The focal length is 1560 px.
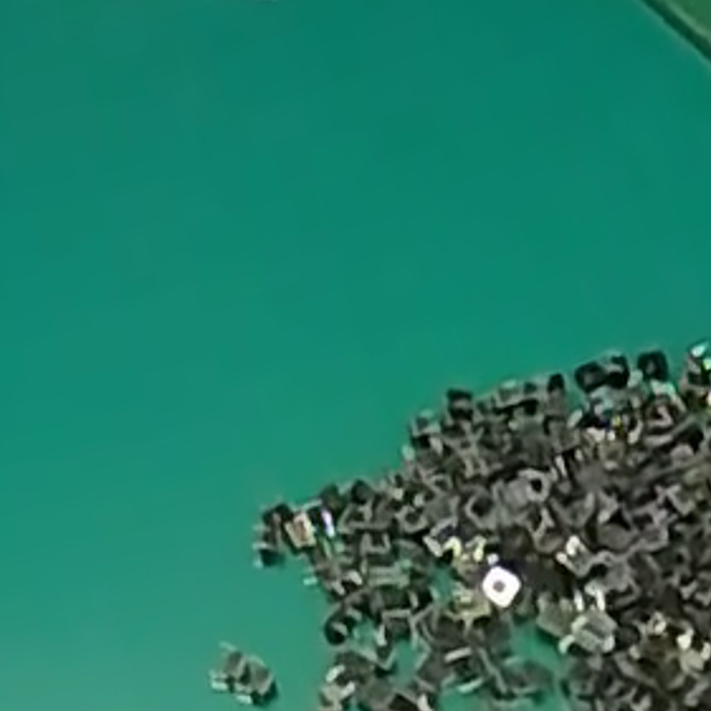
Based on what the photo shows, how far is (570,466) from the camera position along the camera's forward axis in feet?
1.140

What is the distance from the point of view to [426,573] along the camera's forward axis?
33.6 centimetres

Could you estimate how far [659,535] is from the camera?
33.8 centimetres

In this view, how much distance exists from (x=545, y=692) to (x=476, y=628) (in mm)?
19

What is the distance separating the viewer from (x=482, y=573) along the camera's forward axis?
1.098 ft

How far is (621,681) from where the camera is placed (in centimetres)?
32.1

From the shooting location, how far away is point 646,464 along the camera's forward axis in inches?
13.76

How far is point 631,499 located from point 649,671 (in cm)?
3.9

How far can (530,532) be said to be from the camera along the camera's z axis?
33.8 centimetres

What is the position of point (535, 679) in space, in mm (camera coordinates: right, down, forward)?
(36, 66, 323)

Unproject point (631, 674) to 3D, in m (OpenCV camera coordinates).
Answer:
(0.056, 0.065, 0.322)

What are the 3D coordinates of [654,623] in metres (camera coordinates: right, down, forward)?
(0.061, 0.055, 0.327)

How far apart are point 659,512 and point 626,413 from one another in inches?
1.22

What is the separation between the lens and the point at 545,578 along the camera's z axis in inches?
13.12

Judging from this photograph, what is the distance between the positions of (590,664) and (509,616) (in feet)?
0.062

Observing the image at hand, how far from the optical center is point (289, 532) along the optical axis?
344 millimetres

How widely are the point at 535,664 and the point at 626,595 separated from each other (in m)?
0.024
